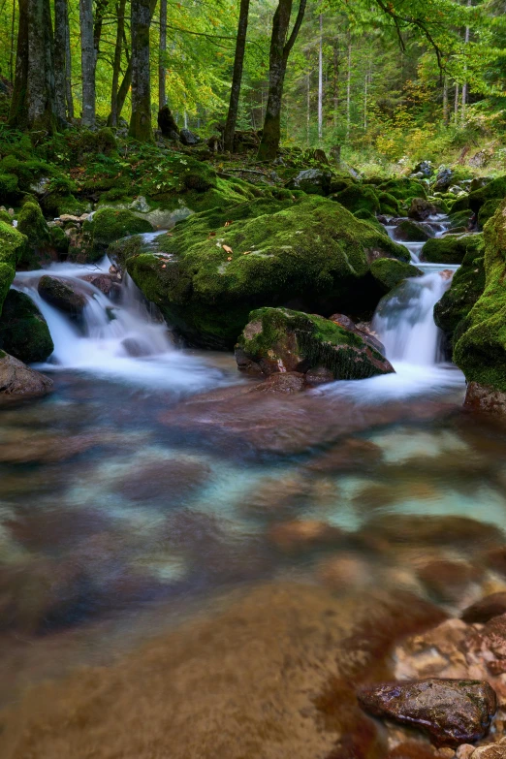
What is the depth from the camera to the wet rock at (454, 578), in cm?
254.1
